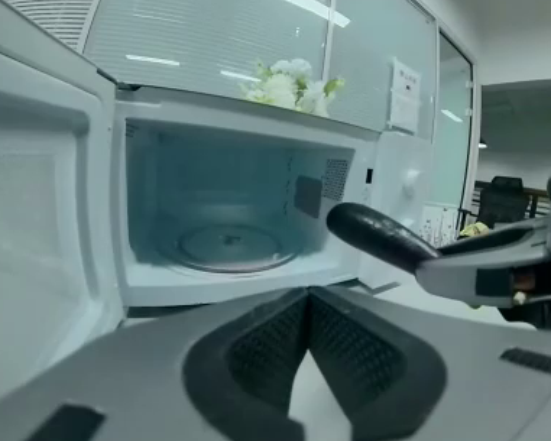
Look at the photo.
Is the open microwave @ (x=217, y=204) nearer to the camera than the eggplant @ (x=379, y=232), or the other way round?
the eggplant
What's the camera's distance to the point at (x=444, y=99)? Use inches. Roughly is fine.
53 inches
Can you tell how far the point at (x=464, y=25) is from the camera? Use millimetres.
1180 millimetres
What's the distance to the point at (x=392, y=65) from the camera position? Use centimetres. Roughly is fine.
103 centimetres
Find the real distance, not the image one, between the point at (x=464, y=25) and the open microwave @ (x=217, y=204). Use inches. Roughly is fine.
115 inches
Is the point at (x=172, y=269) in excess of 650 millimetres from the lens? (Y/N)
N
